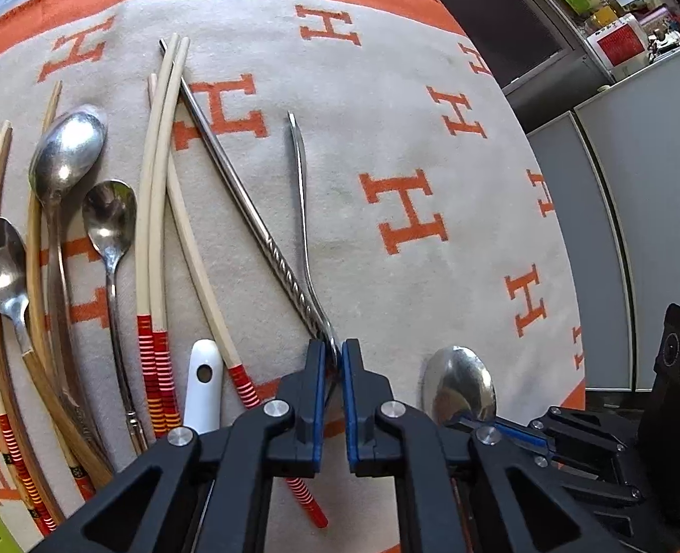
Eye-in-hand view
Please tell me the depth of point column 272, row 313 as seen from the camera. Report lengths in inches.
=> 4.9 in
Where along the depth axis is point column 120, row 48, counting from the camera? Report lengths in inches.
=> 4.2 in
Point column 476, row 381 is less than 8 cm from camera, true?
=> no
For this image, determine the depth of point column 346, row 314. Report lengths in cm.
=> 13.8 cm
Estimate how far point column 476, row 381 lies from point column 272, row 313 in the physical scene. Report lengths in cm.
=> 9.9 cm
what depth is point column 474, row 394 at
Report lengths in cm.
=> 12.9 cm
